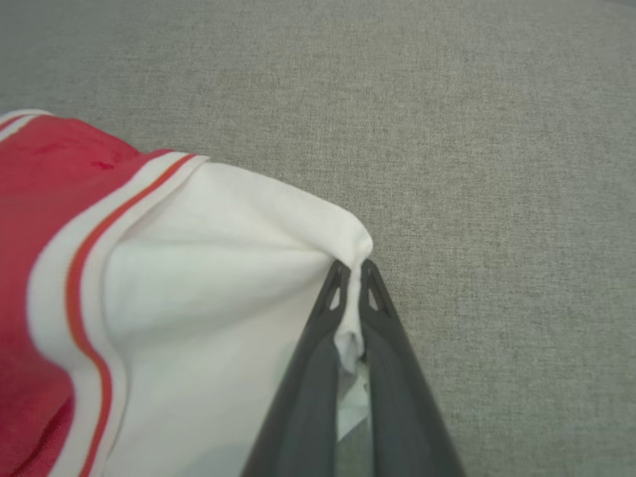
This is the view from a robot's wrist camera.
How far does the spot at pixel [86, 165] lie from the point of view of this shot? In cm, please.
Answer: Approximately 13.4 cm.
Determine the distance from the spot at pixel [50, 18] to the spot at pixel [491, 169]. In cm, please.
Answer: Approximately 26.2 cm.
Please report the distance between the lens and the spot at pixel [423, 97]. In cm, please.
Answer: Approximately 15.8 cm.
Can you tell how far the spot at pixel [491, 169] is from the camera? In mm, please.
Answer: Approximately 142 mm.
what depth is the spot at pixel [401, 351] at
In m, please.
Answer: Approximately 0.069 m.
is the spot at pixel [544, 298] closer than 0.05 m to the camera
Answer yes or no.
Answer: No.
